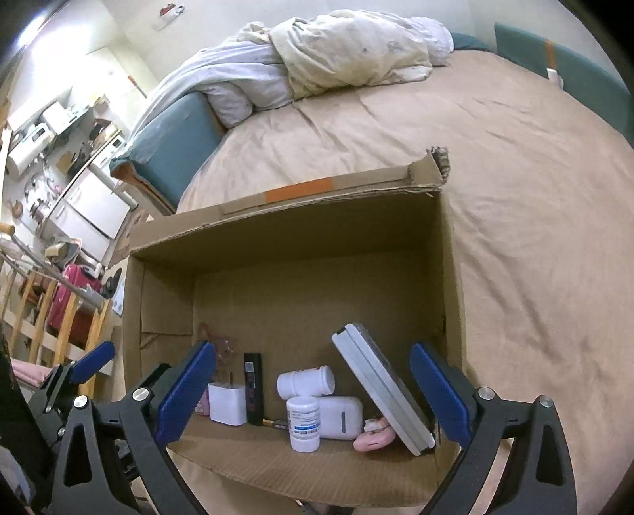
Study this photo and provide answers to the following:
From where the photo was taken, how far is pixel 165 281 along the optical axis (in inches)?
9.68

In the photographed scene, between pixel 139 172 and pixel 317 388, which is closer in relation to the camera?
pixel 317 388

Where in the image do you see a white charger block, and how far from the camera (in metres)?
[226,403], 0.217 metres

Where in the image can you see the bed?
(534,198)

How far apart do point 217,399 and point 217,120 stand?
2.936ft

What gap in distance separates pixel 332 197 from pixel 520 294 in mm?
224

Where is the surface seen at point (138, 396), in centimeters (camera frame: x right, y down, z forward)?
(-6.1, 4.2, 6.0)

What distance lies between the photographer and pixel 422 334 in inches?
7.58

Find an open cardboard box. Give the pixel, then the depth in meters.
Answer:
(452,277), 0.108 meters

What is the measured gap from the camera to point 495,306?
0.198m

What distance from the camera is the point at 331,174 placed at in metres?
0.393

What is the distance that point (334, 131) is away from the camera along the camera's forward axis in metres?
0.487

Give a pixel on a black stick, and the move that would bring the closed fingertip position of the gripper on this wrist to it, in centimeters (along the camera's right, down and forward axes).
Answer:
(252, 382), offset (-6.5, 7.3, 9.8)

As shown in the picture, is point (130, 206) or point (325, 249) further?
point (130, 206)

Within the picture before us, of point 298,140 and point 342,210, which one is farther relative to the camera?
point 298,140

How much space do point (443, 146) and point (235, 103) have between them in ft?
2.346

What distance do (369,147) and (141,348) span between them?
0.468 m

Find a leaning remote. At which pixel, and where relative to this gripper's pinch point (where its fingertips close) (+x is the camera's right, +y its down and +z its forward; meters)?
[382,386], offset (0.047, 0.044, 0.028)

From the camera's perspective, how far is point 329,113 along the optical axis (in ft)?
1.873

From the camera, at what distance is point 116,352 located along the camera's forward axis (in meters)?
1.087

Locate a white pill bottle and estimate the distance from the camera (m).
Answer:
[304, 423], 0.168 m

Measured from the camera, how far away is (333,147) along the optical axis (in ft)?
1.465

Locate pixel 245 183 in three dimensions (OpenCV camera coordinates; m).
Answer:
(-0.143, -0.188, 0.463)
